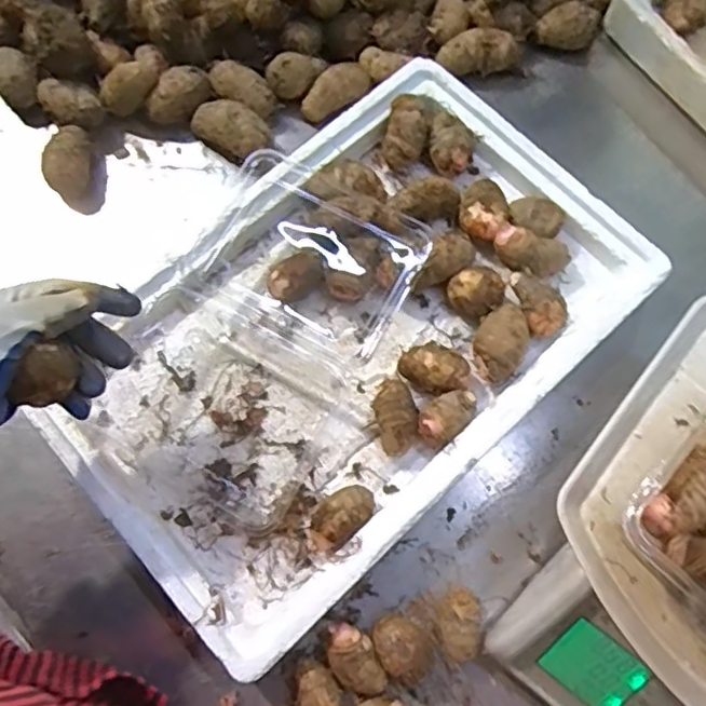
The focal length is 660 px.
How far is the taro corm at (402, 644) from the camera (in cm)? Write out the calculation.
Edge pixels: (402, 614), (402, 683)
Physical size ≈ 5.1 cm
Apparent size = 683 - 614 = 69 px
Depth = focal length · physical size / apparent size = 660 · 5.1 / 69 = 48.8 cm
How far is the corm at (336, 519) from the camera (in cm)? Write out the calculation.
Edge pixels: (368, 489), (309, 548)
Physical size ≈ 6.3 cm
Apparent size = √((368 - 309)² + (548 - 489)²) = 83 px
Depth = focal length · physical size / apparent size = 660 · 6.3 / 83 = 50.1 cm
